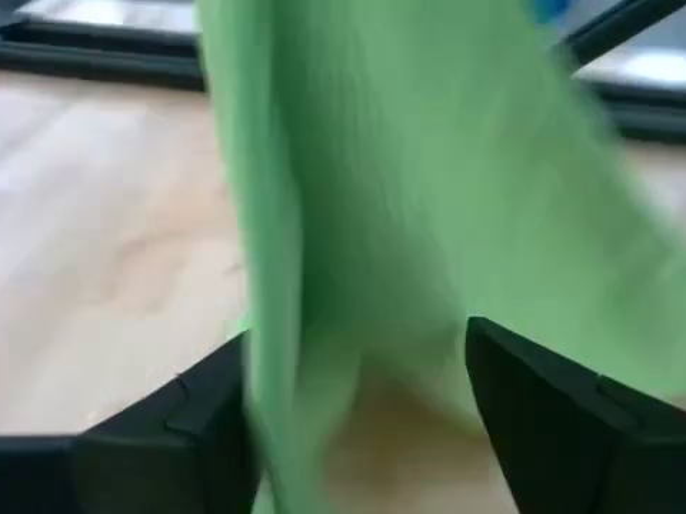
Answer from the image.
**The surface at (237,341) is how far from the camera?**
The depth is 9.1 centimetres.

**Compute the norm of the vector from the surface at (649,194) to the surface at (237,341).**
35.1 centimetres

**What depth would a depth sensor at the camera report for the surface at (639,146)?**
Looks like 37.5 centimetres.

